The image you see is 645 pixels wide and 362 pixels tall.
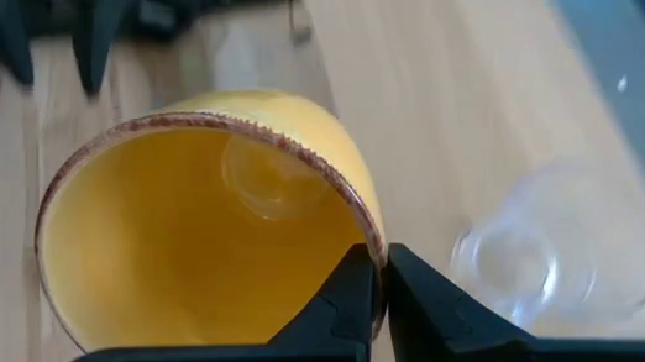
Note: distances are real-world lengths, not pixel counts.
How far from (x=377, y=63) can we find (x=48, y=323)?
1.219 feet

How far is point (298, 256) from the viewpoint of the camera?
0.140 metres

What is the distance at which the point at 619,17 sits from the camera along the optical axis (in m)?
1.267

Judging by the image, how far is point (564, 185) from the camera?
0.252 m

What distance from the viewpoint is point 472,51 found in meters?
0.299

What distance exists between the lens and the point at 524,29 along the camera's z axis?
1.000 ft

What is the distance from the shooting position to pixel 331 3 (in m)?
0.319

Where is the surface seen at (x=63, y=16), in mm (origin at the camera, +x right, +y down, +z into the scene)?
(-300, -191, 485)

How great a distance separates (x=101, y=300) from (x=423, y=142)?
0.711 ft

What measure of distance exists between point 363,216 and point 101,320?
79mm

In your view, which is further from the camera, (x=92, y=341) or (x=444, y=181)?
(x=444, y=181)

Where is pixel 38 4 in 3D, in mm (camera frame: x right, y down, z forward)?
(-327, -204, 484)

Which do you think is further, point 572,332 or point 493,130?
point 493,130

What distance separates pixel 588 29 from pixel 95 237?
1553 millimetres

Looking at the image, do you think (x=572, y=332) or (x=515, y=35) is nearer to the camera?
(x=572, y=332)

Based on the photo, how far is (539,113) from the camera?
277mm

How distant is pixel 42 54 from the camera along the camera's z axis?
482mm

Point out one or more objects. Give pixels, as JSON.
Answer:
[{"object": "clear glass cup", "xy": [557, 263]}]
